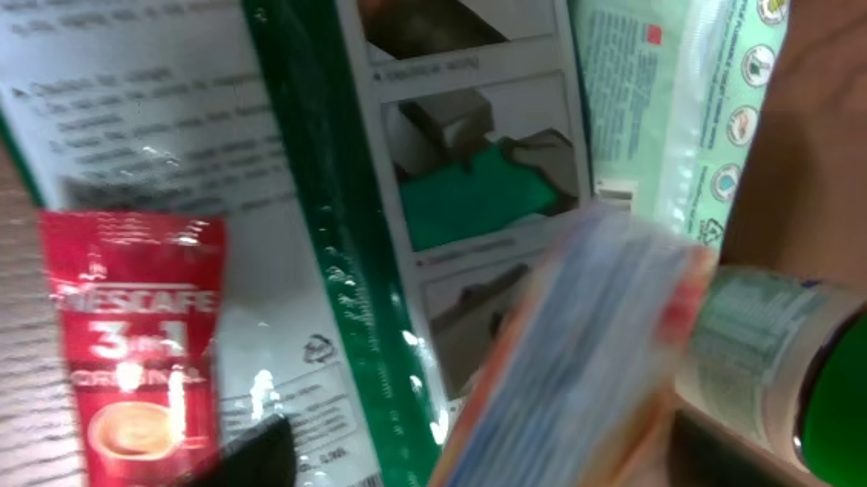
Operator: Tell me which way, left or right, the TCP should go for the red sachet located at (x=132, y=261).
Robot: left
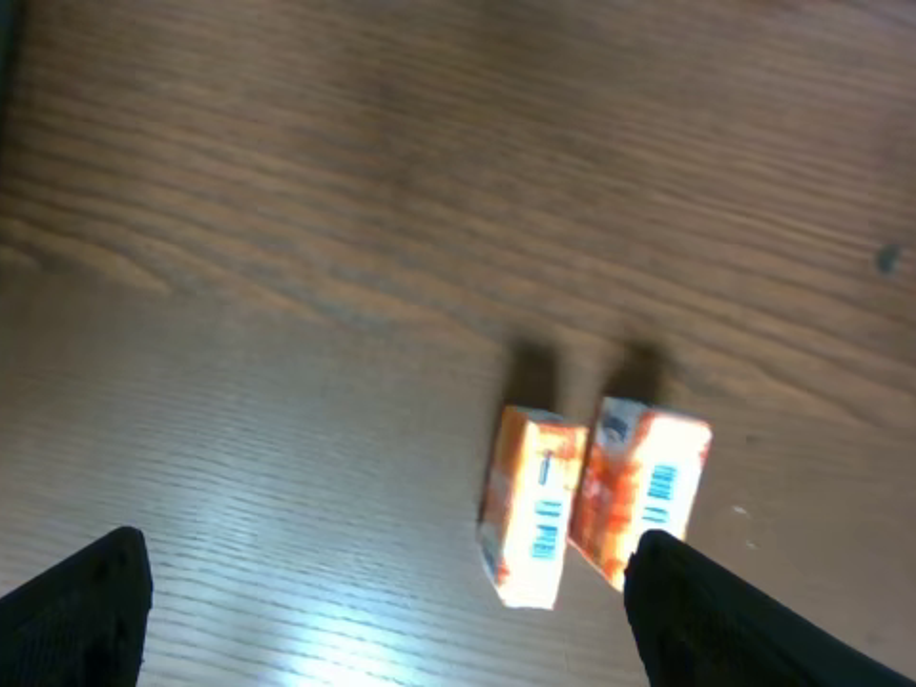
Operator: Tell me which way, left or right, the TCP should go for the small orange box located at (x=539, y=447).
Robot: right
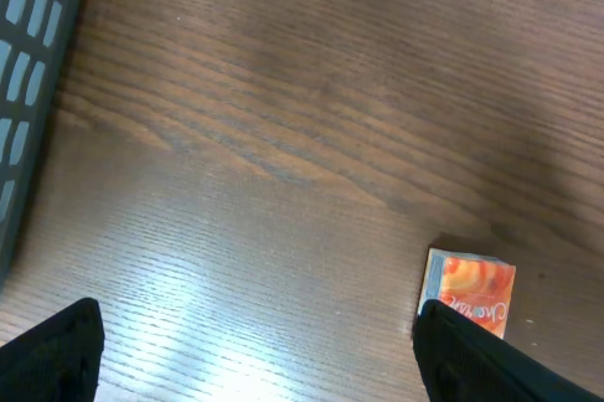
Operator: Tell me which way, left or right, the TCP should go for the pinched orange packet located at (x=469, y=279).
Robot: right
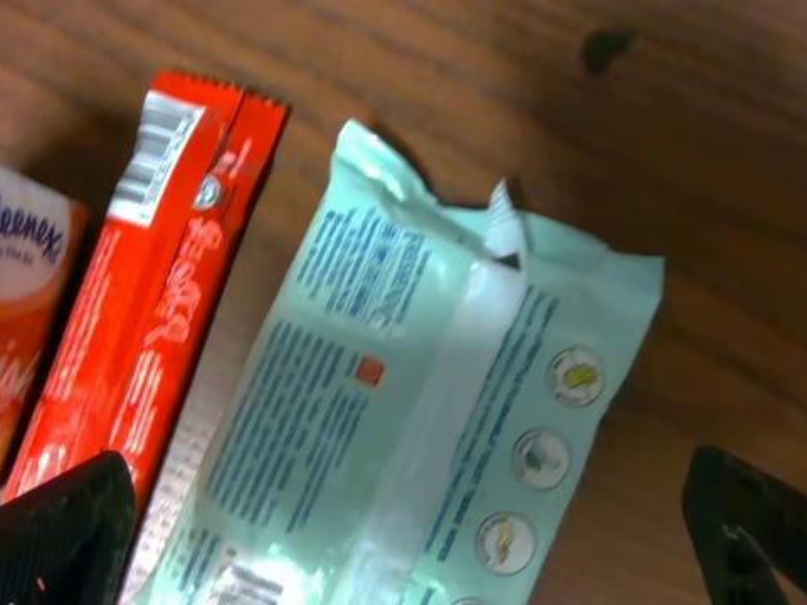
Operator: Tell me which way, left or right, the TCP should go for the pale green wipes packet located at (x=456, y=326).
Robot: right
